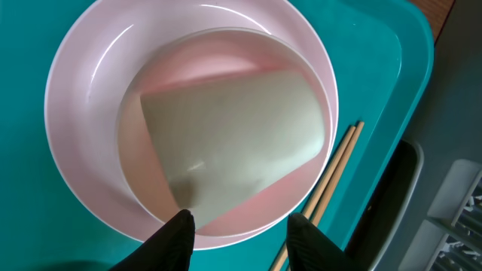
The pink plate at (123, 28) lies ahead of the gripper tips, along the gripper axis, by 3.3 in.
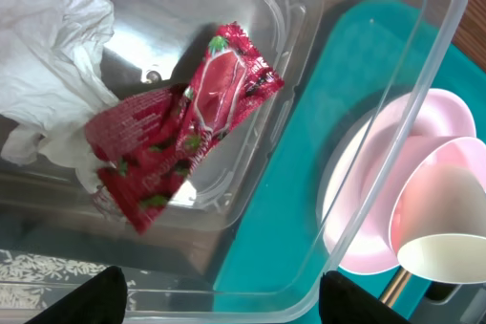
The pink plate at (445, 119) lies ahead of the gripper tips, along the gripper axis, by 8.4 in.
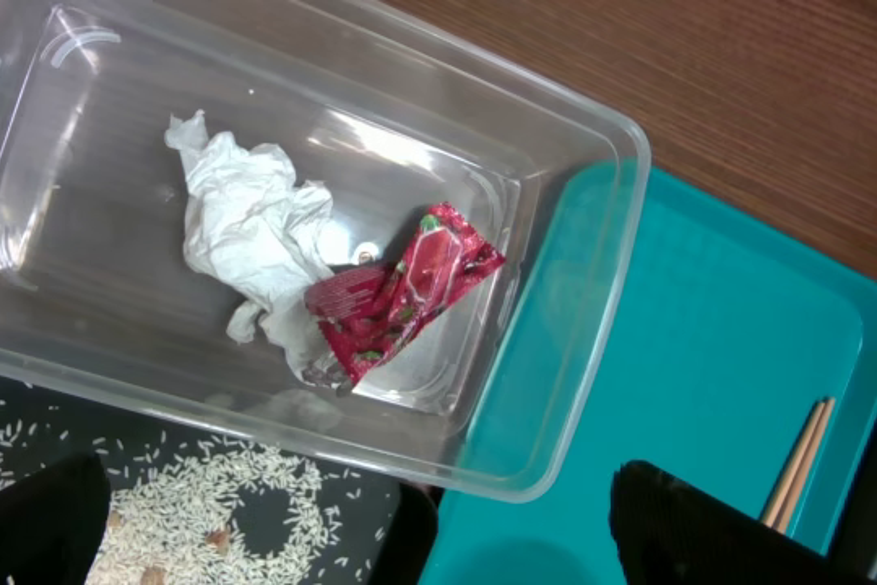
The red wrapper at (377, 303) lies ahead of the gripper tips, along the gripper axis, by 7.3 in.
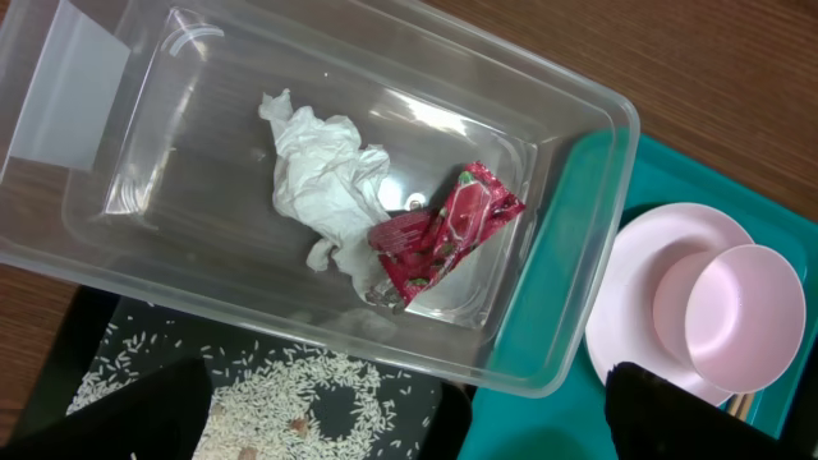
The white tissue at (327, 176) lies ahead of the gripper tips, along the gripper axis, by 7.1 in.
